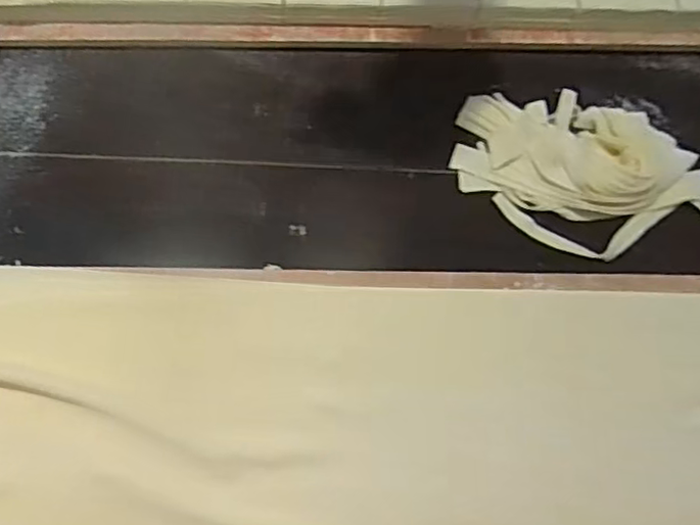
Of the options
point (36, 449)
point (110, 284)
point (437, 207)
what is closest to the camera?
point (36, 449)

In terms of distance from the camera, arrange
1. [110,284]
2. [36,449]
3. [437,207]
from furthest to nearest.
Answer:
[437,207]
[110,284]
[36,449]

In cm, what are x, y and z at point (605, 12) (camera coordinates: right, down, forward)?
(23.8, -24.5, 66.6)

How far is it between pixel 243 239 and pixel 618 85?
1.369 feet

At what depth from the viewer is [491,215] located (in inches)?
25.40

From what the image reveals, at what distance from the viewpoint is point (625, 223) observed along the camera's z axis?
0.676 m

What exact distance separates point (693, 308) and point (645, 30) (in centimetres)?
28.4

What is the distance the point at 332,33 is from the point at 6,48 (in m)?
0.334

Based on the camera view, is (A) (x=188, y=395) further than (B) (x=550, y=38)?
No

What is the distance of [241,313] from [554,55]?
0.422 meters

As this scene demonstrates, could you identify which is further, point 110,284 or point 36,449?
point 110,284

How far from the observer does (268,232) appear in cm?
60.6

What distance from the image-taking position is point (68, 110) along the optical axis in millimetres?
571

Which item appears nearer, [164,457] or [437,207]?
[164,457]

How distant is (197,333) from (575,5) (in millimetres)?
483

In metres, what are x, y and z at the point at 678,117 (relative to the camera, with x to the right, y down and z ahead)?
(0.326, -0.152, 0.727)

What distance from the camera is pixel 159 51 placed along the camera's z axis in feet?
1.909

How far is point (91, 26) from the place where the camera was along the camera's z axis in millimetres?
573

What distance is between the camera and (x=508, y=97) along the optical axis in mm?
662

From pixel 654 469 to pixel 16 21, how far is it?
0.715 metres

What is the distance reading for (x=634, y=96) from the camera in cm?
70.4

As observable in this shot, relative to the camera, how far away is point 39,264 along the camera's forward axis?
21.50 inches

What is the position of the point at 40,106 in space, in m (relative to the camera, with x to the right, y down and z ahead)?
(-0.309, -0.156, 0.568)
